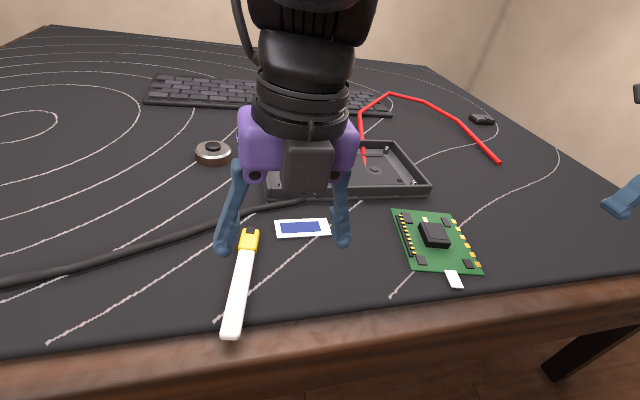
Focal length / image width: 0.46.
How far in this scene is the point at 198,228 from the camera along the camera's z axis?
21.80 inches

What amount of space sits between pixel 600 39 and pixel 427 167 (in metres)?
1.96

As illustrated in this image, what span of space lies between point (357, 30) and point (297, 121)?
0.06 metres

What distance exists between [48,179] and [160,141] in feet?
0.80

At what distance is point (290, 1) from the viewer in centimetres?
11.6

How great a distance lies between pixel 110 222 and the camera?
0.55 m

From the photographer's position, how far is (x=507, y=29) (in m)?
2.53

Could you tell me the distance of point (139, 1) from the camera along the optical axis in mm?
1980

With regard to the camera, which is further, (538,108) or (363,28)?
(538,108)

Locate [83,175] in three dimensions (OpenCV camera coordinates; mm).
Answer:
(-491, -51, 637)

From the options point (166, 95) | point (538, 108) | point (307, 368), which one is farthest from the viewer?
point (538, 108)

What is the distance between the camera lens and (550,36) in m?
2.19

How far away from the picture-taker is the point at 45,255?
1.571 feet

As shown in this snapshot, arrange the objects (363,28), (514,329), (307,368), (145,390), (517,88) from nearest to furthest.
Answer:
(363,28)
(145,390)
(307,368)
(514,329)
(517,88)

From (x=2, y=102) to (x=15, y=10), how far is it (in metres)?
1.72

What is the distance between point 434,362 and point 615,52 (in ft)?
7.56

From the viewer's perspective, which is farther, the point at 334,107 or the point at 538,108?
the point at 538,108

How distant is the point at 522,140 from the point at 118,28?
2.46 metres

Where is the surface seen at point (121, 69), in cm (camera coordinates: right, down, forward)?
(-72.1, -47.4, 111.6)

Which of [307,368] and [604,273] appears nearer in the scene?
[307,368]

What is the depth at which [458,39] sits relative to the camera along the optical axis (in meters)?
2.63

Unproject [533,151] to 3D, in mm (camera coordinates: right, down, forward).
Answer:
(781, -177, 1124)

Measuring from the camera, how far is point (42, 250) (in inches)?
19.09
